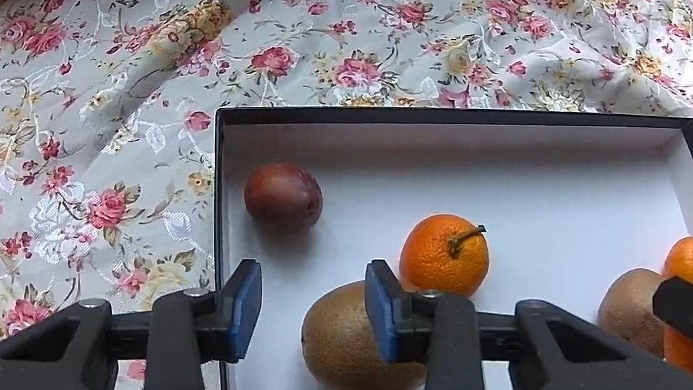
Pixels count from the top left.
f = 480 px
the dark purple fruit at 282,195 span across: 3.6 cm.
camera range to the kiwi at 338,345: 17.3 cm.
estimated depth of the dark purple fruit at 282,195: 21.6 cm.
